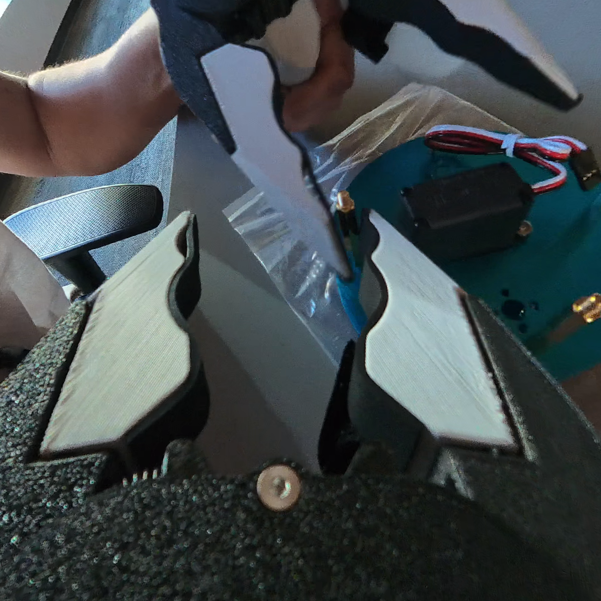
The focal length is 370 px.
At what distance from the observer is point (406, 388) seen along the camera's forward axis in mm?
73

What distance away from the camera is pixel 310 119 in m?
0.202

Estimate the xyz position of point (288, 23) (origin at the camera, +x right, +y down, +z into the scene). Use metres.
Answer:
(-0.006, -0.124, 0.151)

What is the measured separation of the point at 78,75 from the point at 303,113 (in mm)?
228

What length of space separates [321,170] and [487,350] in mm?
191

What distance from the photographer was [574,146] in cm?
13.4

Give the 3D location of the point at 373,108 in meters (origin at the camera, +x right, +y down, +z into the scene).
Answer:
(0.053, -0.140, 0.256)

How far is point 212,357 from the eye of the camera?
8.12 inches

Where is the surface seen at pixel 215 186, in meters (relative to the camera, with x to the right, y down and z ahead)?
(-0.062, -0.083, 0.256)

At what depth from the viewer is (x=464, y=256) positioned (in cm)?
14.9

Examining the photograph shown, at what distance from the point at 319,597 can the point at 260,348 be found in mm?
157

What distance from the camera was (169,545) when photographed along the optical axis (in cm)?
5.0

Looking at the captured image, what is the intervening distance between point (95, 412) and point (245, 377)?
5.22 inches

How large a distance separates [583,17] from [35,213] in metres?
0.591

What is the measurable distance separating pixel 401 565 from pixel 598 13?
0.366 meters

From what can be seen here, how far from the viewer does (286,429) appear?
0.605 feet

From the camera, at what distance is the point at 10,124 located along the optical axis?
11.79 inches

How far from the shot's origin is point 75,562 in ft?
0.158
